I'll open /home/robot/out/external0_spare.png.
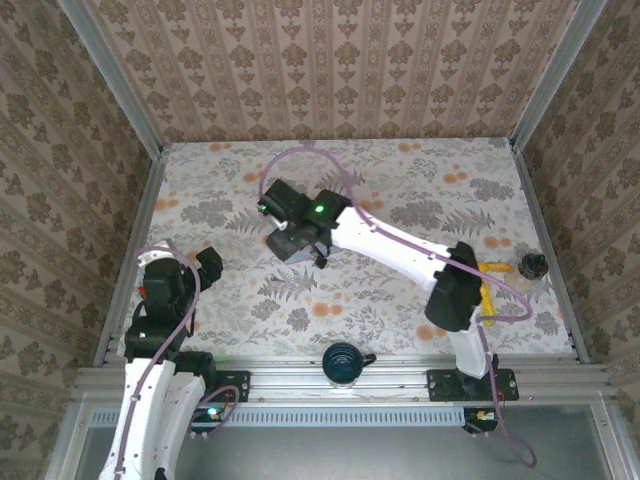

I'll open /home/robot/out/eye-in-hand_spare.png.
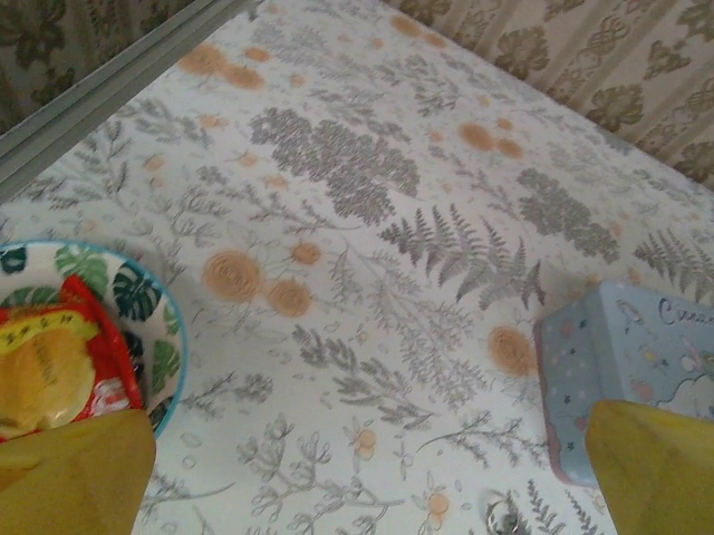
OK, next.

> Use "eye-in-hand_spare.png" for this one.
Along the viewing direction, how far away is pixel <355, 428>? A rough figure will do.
about 27 cm
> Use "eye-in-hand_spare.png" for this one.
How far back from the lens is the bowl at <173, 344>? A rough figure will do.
about 21 cm
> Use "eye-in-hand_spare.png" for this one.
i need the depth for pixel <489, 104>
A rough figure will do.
about 50 cm
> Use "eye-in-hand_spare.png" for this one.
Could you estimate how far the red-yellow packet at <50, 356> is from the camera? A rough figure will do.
about 20 cm
